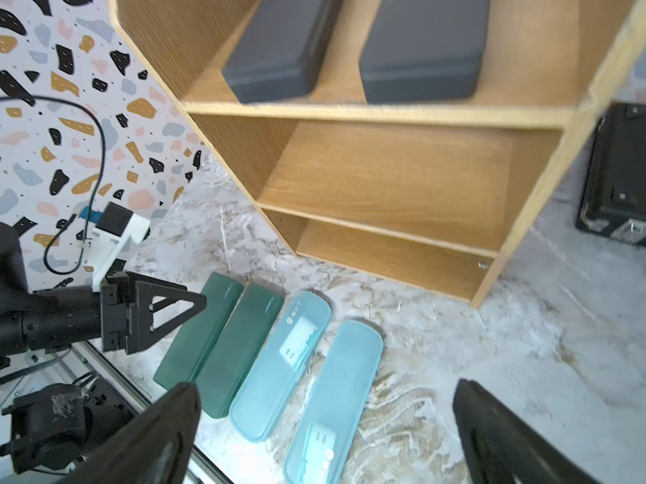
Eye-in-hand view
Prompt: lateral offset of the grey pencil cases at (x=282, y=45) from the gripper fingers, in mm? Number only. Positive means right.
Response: -36

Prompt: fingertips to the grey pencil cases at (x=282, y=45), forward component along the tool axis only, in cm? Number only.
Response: 17

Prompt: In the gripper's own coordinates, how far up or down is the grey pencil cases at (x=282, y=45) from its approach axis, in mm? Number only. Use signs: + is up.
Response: 118

